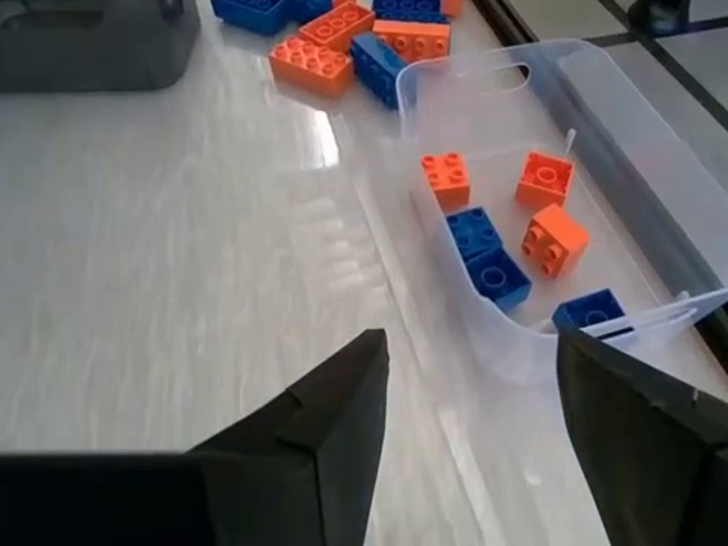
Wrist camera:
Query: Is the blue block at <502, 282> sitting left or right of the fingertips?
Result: right
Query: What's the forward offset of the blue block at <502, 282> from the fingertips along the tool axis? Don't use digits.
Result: one hundred sixty-three millimetres
